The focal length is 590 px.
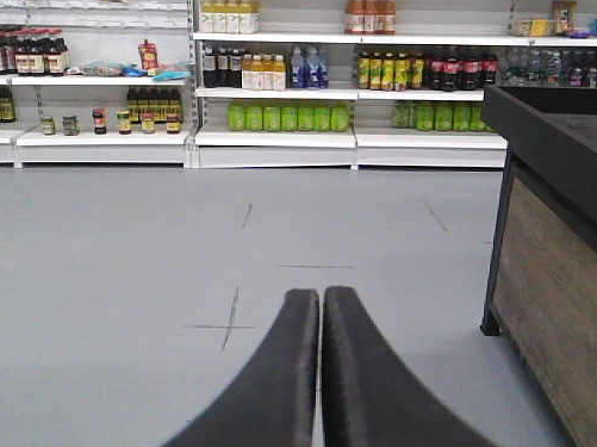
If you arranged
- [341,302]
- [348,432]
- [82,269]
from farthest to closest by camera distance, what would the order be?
[82,269] → [341,302] → [348,432]

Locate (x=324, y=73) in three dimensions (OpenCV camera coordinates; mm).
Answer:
(142, -827, 3188)

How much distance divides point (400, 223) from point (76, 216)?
139.8 cm

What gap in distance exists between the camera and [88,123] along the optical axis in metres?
3.438

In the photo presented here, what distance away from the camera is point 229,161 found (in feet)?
10.509

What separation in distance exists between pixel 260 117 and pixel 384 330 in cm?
183.2

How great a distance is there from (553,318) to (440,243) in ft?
3.463

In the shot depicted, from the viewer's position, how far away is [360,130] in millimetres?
3411

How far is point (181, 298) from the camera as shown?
77.01 inches

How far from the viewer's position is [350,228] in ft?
8.158

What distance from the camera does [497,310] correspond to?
1675 millimetres

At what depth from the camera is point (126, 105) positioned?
3.409m

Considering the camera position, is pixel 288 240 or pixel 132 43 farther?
pixel 132 43

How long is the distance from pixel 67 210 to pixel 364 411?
2.761 metres

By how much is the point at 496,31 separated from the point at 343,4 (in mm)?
892

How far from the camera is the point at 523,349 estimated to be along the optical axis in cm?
148.3

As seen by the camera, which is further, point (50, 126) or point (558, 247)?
point (50, 126)

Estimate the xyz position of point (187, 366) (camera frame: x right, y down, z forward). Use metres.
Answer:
(-0.298, 0.384, 1.631)

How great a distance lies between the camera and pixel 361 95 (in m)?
3.110

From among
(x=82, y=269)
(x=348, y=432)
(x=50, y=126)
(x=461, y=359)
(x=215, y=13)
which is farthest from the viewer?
(x=50, y=126)

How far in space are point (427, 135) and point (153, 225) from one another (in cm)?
164.8

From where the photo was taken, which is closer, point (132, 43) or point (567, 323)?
point (567, 323)

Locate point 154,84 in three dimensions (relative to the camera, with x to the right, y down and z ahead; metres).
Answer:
(-0.762, -0.738, 3.100)
